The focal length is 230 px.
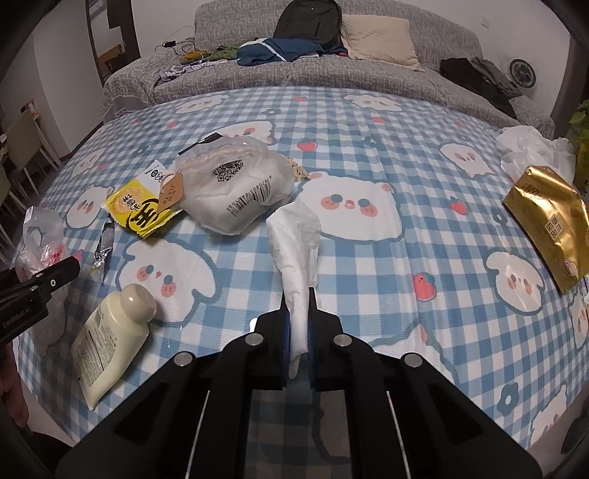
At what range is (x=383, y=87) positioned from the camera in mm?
685

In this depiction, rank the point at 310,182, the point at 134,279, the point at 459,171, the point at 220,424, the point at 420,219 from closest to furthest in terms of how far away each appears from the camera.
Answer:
the point at 220,424
the point at 134,279
the point at 420,219
the point at 310,182
the point at 459,171

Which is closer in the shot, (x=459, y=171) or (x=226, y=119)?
(x=459, y=171)

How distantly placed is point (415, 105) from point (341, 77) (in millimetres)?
461

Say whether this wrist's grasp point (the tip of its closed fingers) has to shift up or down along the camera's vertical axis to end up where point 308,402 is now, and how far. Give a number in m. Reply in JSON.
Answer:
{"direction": "down", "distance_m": 0.060}

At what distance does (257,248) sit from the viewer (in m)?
0.170

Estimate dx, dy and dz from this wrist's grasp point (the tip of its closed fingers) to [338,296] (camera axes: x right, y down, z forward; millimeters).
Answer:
(24, 2, 19)

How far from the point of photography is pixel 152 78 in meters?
0.673

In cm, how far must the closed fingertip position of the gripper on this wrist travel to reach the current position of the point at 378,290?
5.8

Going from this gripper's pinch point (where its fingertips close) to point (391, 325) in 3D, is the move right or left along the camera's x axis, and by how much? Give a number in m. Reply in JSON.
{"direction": "right", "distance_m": 0.060}

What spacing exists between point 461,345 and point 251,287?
161 mm

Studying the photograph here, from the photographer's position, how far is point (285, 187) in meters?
0.179

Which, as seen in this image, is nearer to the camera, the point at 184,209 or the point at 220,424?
the point at 220,424

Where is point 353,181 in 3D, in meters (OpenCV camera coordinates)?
(0.053, -0.058, 0.214)

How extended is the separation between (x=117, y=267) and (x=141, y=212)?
5.8 cm

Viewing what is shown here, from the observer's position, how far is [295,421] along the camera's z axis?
10.2 centimetres

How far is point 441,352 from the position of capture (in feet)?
0.398

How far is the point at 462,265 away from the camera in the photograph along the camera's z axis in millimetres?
159

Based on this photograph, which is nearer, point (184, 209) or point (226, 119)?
point (184, 209)

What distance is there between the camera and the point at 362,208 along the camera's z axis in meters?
0.193

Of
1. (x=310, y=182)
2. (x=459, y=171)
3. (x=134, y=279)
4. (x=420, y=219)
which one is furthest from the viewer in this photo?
(x=459, y=171)

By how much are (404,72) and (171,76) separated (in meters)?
1.061

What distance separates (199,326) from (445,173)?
0.980ft

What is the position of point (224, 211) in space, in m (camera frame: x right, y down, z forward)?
(-0.053, -0.020, 0.152)

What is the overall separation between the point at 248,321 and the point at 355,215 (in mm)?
120

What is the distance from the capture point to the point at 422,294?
147 mm

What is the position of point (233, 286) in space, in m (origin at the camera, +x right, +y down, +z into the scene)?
(-0.047, 0.032, 0.153)
